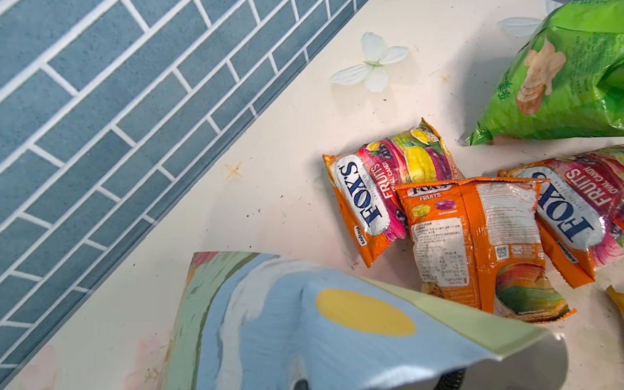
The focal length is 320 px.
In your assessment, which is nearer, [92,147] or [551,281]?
[551,281]

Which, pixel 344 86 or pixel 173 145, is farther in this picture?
pixel 344 86

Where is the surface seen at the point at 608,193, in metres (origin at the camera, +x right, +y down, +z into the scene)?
(0.257, -0.001, 0.279)

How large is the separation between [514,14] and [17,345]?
799 mm

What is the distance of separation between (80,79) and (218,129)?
184 mm

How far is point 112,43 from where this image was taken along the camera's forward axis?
1.054 feet

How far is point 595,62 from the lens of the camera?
278 millimetres

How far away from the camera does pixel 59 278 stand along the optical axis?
411 millimetres

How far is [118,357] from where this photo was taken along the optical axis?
1.255 ft

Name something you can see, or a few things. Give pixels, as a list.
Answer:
- sky-painted paper bag (262, 342)

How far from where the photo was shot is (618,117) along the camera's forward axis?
0.275 meters

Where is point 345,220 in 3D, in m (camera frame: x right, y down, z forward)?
(0.039, 0.029, 0.371)

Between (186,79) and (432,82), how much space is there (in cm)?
32.7

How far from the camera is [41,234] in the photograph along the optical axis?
365 millimetres

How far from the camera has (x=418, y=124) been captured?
0.429 m

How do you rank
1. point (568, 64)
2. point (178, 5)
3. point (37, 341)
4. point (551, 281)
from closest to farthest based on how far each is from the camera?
point (568, 64), point (551, 281), point (178, 5), point (37, 341)

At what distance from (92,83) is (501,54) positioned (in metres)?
0.499

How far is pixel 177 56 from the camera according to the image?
0.377 m
